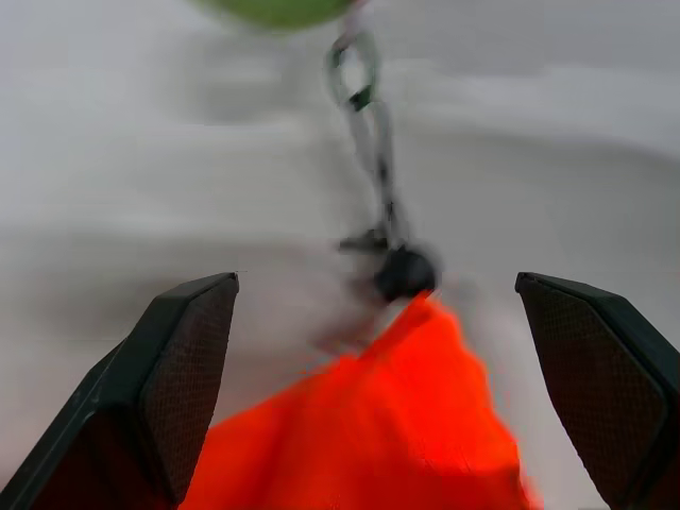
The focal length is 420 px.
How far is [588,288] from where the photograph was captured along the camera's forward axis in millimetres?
83

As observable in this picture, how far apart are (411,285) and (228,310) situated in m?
0.058

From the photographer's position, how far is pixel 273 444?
96mm

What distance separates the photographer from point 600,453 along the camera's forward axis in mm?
71

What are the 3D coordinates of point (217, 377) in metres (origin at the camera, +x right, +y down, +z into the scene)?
(-0.025, 0.025, 0.087)

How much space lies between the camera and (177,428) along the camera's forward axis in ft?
0.223

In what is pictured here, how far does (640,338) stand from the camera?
66 mm

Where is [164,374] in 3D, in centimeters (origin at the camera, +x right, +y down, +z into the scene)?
(-2.7, 1.8, 6.4)

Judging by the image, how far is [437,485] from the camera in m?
0.088

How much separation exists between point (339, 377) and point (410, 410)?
0.070 feet

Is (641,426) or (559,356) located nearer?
(641,426)

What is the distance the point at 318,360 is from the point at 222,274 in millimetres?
37

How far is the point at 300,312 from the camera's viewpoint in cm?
12.6

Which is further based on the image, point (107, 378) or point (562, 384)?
point (562, 384)

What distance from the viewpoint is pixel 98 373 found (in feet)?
0.203

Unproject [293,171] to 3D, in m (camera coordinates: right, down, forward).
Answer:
(-0.017, -0.031, 0.153)

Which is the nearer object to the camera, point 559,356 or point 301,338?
point 559,356

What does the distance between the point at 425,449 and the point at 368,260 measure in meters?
0.062

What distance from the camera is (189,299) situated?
7.6 cm

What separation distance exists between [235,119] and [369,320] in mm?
98

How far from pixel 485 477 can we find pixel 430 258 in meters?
0.064

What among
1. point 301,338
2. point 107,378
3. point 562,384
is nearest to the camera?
point 107,378

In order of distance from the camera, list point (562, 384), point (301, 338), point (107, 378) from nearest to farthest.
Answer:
point (107, 378) < point (562, 384) < point (301, 338)
